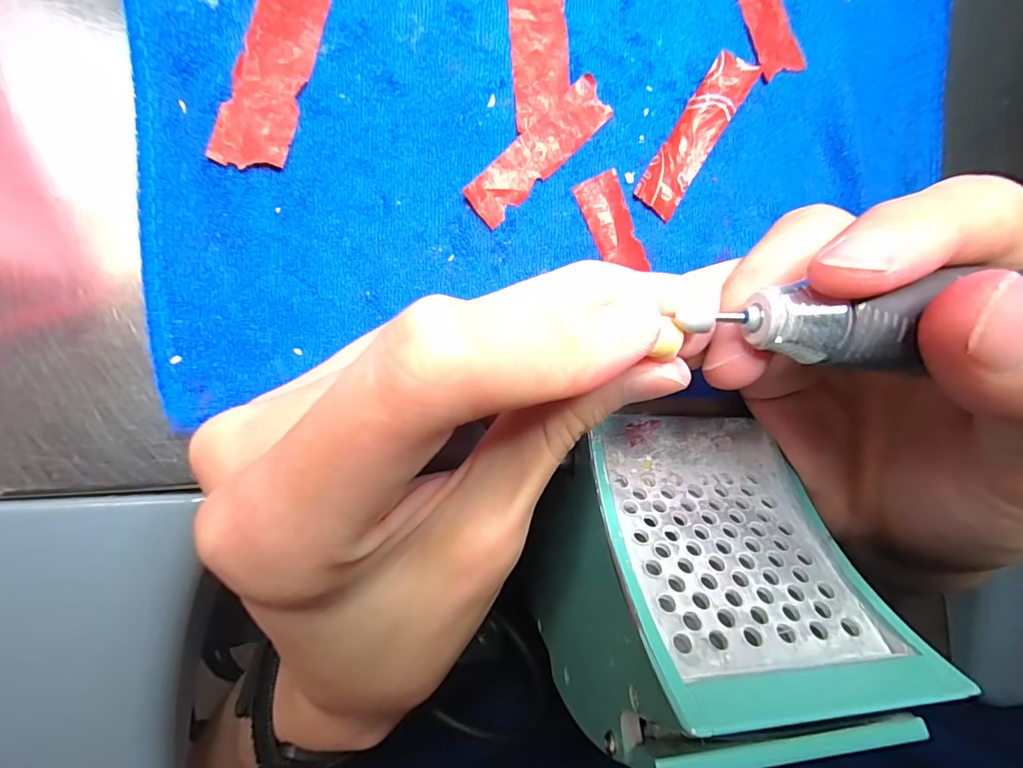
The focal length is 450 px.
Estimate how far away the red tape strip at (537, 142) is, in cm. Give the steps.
Edge pixels: (475, 212), (597, 97)
Physical span ≈ 5.6 cm
Span in pixels = √((597 − 475)² + (212 − 97)²) = 168 px
Distance = focal length × physical span ÷ span in pixels = 450 × 5.6 ÷ 168 = 15.0 cm
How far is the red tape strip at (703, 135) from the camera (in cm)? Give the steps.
Edge pixels: (742, 60), (649, 207)
Physical span ≈ 6.1 cm
Span in pixels = √((742 − 649)² + (207 − 60)²) = 174 px
Distance = focal length × physical span ÷ span in pixels = 450 × 6.1 ÷ 174 = 15.8 cm
